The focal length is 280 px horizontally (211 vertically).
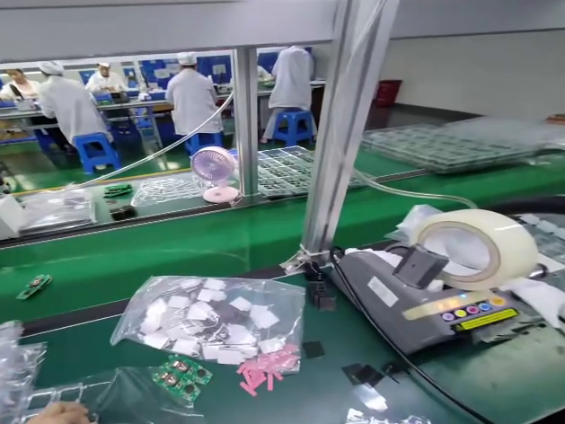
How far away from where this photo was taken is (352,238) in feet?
3.126

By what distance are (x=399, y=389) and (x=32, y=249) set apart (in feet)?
3.226

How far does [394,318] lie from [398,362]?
86 millimetres

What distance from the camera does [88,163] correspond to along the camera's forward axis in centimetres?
304.8

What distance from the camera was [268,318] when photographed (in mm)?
436

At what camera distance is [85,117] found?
9.500ft

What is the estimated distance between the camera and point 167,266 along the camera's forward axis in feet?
3.151

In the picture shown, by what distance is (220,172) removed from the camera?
76.0 centimetres

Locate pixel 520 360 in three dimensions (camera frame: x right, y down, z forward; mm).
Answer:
(331, 281, 422)

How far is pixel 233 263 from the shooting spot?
1.002 m

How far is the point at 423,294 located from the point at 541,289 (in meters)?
0.146

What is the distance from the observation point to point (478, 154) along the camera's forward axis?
1.187m

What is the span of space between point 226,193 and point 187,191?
0.535 feet

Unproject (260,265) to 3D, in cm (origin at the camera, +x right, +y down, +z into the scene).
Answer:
(-8.4, 26.3, 102.5)

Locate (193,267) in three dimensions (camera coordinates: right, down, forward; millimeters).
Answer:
(-327, 270, 984)

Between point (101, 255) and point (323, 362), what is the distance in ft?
2.591

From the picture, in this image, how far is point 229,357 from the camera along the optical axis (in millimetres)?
363
